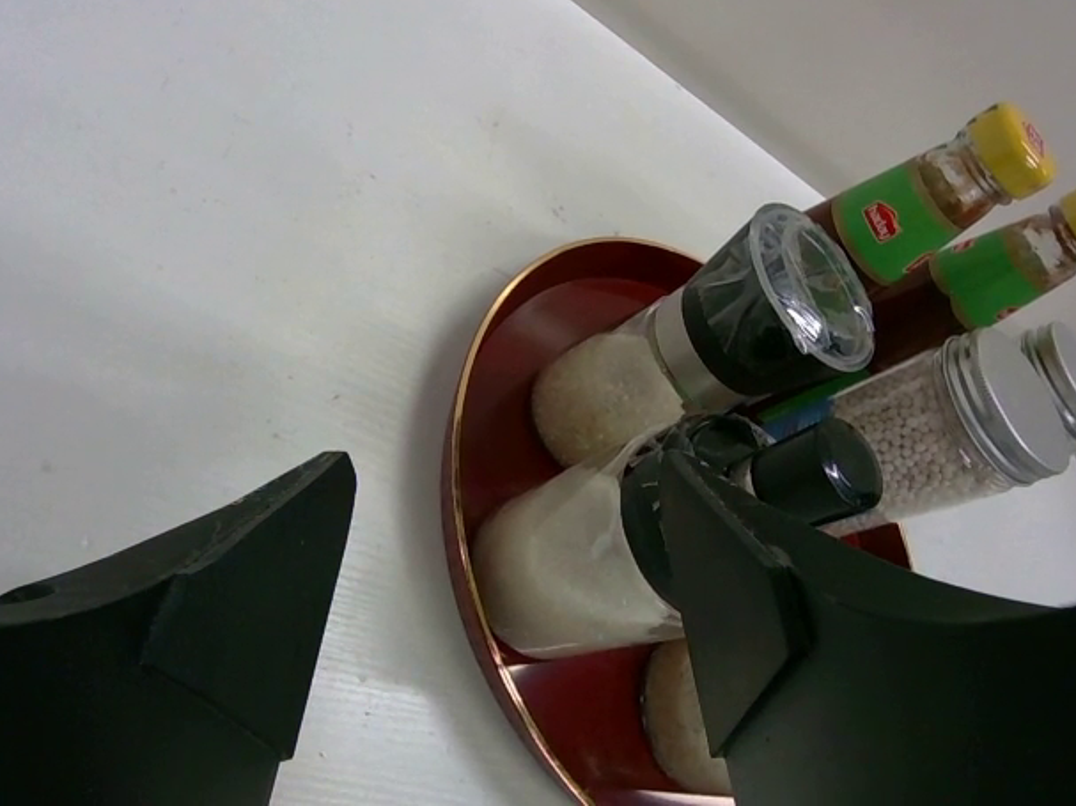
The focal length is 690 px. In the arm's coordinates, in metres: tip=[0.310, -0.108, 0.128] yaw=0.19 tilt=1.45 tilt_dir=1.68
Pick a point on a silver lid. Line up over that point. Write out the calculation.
Silver lid: pixel (1002, 399)
Going straight down, the gripper lands at: (313, 586)
Gap right in the image: about 0.174 m
Gap up in the image: about 0.055 m
Image right, in the arm's axes = (cos(yaw), sin(yaw)) = (cos(0.19), sin(0.19)) = (0.982, 0.189)
Image up, in the arm's axes = (-sin(yaw), cos(yaw)) = (-0.189, 0.982)
Move = gap right * image right + gap up * image up = 0.174 * (0.982, 0.189) + 0.055 * (-0.189, 0.982) = (0.160, 0.087) m
Target = tip + move = (0.310, -0.108) + (0.160, 0.087) = (0.470, -0.021) m
Distance to move = sqrt(0.160^2 + 0.087^2) = 0.182 m
Already lined up (within 0.02 m)? 0.182 >= 0.02, so no
